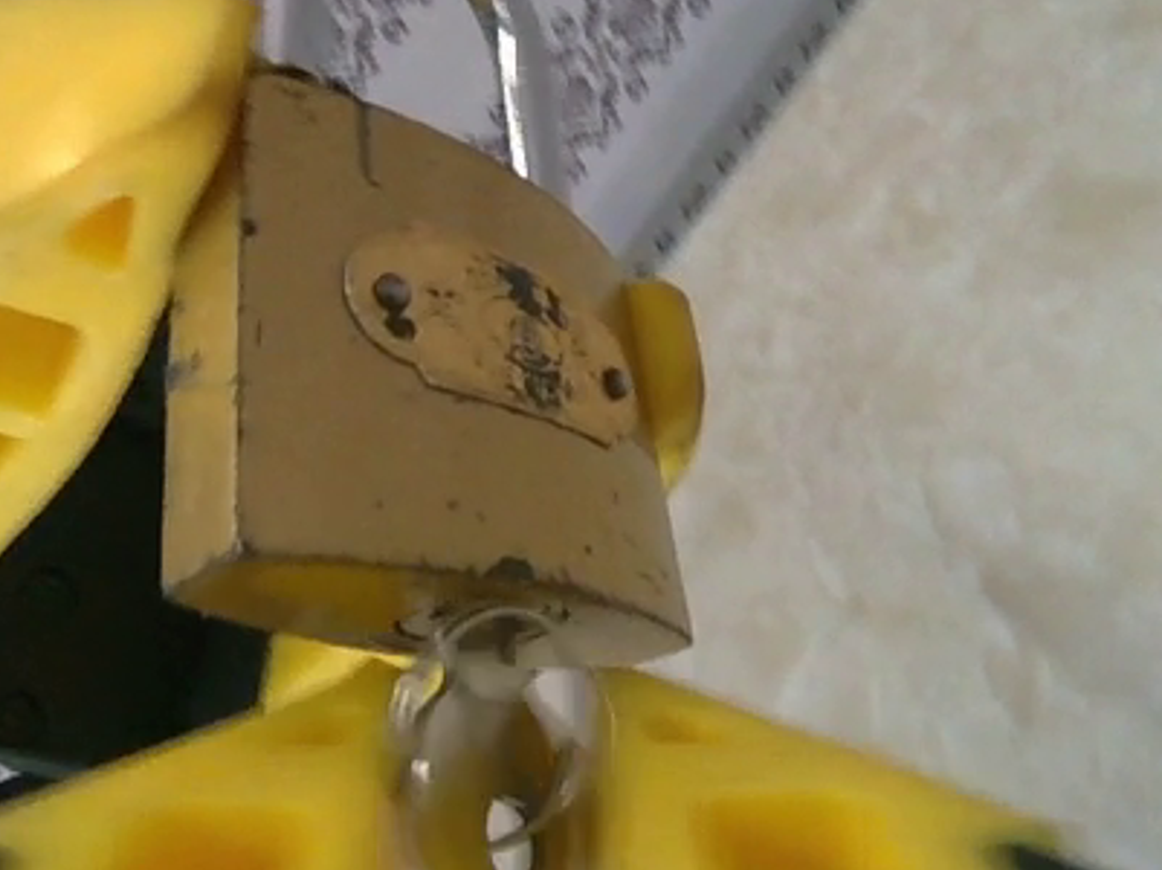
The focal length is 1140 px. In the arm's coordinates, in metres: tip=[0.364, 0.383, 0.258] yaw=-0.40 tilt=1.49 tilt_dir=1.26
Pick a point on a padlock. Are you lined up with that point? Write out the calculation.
Padlock: at (407, 430)
Where the gripper would land, going straight down: (501, 727)
Offset right in the picture: about 0.017 m (measured parallel to the ground, though from here the point appears left of the landing spot)
Offset up in the picture: about 0.004 m
Picture right, in the arm's axes = (cos(yaw), sin(yaw)) = (cos(-0.40), sin(-0.40)) = (0.921, -0.389)
Picture up, in the arm's axes = (-sin(yaw), cos(yaw)) = (0.389, 0.921)
Move = offset right * picture right + offset up * picture up = 0.017 * (0.921, -0.389) + 0.004 * (0.389, 0.921) = (0.017, -0.003) m
Goal = tip + move = (0.364, 0.383) + (0.017, -0.003) = (0.381, 0.380) m
Length of the move = sqrt(0.017^2 + (-0.003)^2) = 0.017 m
Lined up (within 0.02 m)? 0.017 < 0.02, so yes
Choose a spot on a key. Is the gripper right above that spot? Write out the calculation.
Key: at (499, 807)
Where the gripper would land, going straight down: (501, 727)
Offset right in the picture: about 0.000 m
Offset up in the picture: about -0.007 m
Picture right, in the arm's axes = (cos(yaw), sin(yaw)) = (cos(-0.40), sin(-0.40)) = (0.921, -0.389)
Picture up, in the arm's axes = (-sin(yaw), cos(yaw)) = (0.389, 0.921)
Move = offset right * picture right + offset up * picture up = 0.000 * (0.921, -0.389) + (-0.007) * (0.389, 0.921) = (-0.003, -0.006) m
Goal = tip + move = (0.364, 0.383) + (-0.003, -0.006) = (0.361, 0.377) m
Length of the move = sqrt((-0.003)^2 + (-0.006)^2) = 0.007 m
Lined up (within 0.02 m)? 0.007 < 0.02, so yes
